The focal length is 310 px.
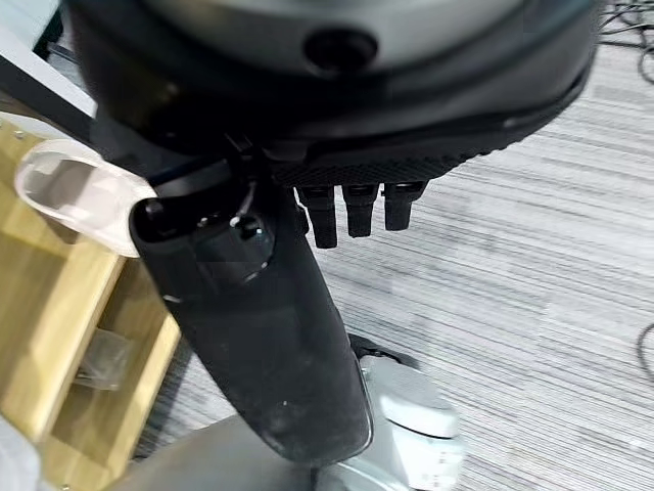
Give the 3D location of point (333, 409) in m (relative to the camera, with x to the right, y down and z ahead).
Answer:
(0.002, 0.042, 0.085)

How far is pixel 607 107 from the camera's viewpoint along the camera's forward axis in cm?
59.1

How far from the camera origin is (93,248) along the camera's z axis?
1.377 feet

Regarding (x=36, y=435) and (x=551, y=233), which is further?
(x=551, y=233)

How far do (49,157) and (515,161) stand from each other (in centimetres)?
75.3

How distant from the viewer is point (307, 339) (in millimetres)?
69

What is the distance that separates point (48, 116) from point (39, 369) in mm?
307

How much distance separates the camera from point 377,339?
0.591m

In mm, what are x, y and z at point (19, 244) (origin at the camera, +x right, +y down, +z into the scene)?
(-448, -15, 447)

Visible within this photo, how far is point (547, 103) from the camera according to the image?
1.90 inches

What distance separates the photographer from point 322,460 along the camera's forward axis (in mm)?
97

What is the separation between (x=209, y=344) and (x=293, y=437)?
40 mm

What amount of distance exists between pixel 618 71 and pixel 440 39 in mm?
858

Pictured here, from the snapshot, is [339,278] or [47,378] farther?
[339,278]

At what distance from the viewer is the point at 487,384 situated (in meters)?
0.539

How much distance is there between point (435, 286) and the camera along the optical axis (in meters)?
0.592

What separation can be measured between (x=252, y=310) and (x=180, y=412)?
0.665 metres

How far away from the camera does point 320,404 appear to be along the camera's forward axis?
81 mm

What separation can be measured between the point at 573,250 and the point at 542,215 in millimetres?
81

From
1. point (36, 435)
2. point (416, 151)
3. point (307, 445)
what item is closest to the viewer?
point (416, 151)

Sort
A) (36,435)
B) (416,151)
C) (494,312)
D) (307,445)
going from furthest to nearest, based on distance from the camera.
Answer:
1. (494,312)
2. (36,435)
3. (307,445)
4. (416,151)

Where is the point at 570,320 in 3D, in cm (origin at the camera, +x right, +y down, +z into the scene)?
(41.9, 11.3, 53.4)

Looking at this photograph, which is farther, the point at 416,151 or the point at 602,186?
the point at 602,186
